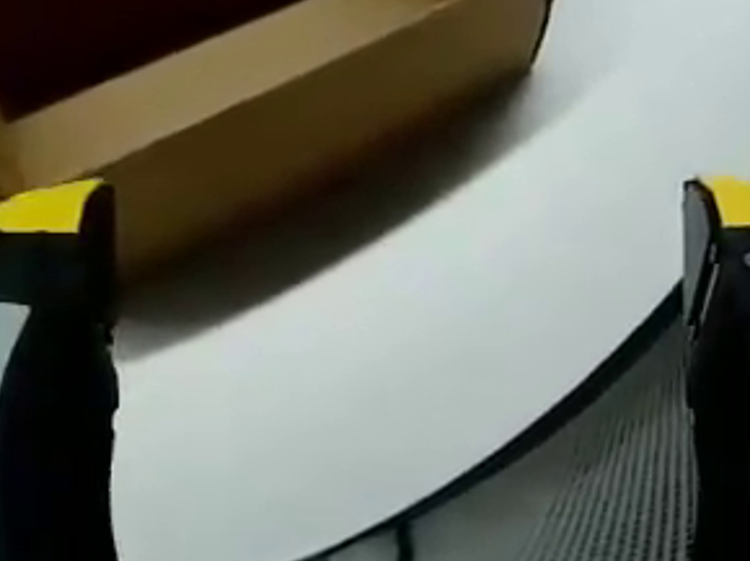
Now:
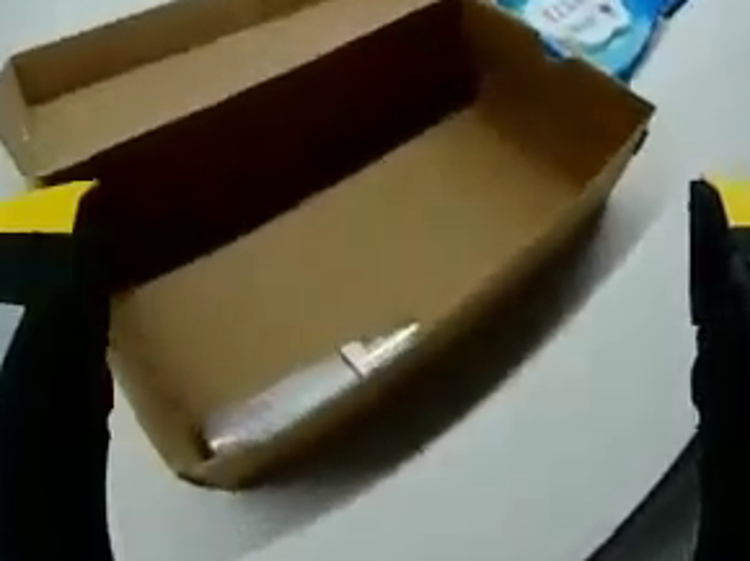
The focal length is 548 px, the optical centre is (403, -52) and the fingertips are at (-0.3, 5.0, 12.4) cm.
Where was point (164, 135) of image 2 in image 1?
out of view
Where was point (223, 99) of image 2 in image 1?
out of view
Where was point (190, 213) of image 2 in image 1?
[90, 36]
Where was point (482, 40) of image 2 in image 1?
out of view
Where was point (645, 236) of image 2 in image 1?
[578, 106]
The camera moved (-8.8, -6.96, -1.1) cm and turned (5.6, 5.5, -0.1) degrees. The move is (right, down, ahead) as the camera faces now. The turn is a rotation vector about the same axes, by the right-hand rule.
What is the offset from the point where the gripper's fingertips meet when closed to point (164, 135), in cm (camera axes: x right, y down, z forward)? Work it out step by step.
Match in image 1: out of view, so can't triangulate
Depth ≈ 23.9 cm
Right of the camera ≈ -11.7 cm
Down from the camera ≈ 9.2 cm
Offset = (right, down, depth) - fingertips = (-11.7, 9.2, 23.9) - (-0.3, 5.0, 12.4) = (-11.4, 4.2, 11.5) cm
Between the fingers? no
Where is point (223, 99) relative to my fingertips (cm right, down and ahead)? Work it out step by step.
Match in image 1: out of view, so can't triangulate
Depth ≈ 25.8 cm
Right of the camera ≈ -9.0 cm
Down from the camera ≈ 7.6 cm
Offset = (right, down, depth) - fingertips = (-9.0, 7.6, 25.8) - (-0.3, 5.0, 12.4) = (-8.7, 2.6, 13.4) cm
Between the fingers? no
